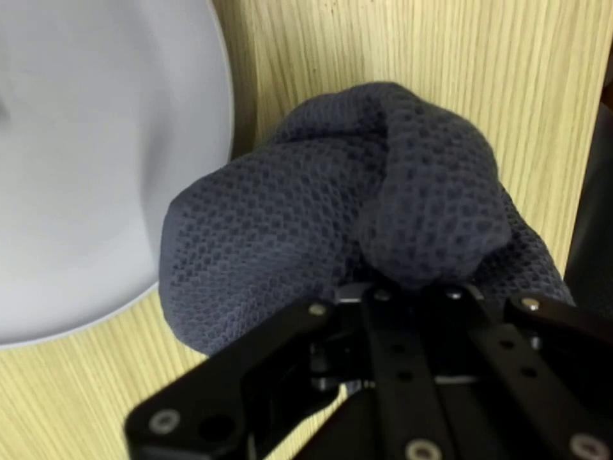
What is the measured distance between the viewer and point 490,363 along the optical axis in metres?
0.09

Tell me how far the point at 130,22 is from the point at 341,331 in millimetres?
171

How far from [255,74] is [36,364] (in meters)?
0.22

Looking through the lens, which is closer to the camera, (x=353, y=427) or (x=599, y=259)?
(x=353, y=427)

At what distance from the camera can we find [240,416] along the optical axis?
0.08 metres

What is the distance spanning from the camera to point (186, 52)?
0.21 meters

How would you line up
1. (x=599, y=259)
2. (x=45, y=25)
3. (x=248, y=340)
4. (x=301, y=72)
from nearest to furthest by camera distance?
(x=248, y=340) → (x=45, y=25) → (x=301, y=72) → (x=599, y=259)

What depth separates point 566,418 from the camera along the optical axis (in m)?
0.08

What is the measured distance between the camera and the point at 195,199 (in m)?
0.15

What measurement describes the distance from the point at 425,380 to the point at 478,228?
55 mm

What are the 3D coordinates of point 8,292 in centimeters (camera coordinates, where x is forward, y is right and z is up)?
(25.9, -16.5, -3.5)

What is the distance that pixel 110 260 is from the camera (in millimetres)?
261

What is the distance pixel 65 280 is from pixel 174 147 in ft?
0.33

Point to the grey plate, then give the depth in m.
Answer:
[60,211], 0.243 m

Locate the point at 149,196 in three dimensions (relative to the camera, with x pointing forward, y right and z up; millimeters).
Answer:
(248, -84, 18)

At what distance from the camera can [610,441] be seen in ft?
0.24

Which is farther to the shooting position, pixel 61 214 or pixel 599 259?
pixel 599 259

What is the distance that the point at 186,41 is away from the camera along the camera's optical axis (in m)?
0.21
